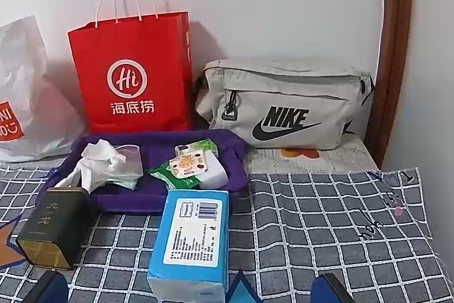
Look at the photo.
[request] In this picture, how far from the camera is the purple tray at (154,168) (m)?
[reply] Approximately 0.581 metres.
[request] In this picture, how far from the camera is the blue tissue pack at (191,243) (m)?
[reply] Approximately 0.369 metres.
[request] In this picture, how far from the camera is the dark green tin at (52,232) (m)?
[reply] Approximately 0.390 metres.
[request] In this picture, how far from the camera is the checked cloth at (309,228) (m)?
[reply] Approximately 0.443 metres.
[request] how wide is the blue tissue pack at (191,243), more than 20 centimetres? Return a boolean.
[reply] False
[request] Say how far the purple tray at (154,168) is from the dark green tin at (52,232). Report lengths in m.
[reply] About 0.247 metres apart.
